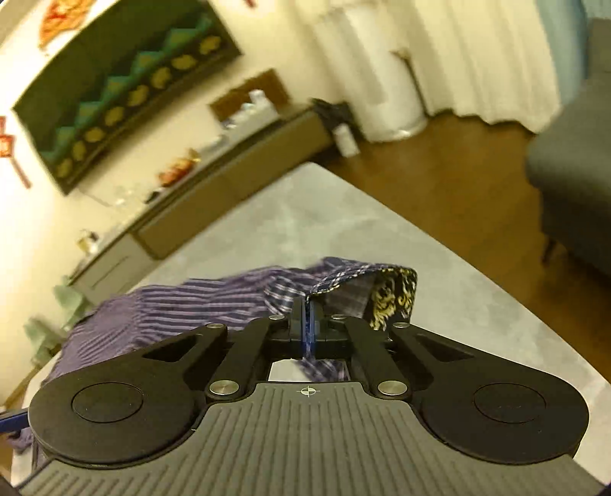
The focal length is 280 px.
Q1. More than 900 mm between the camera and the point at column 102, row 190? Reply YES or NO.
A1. YES

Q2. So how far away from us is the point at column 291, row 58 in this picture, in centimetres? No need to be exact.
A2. 148 cm

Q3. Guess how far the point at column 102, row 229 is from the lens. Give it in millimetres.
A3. 1527 mm

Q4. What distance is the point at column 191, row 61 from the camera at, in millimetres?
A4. 1261 mm

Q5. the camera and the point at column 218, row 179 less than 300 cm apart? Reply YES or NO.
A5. YES

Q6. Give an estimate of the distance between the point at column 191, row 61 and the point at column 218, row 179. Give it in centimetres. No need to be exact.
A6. 76 cm

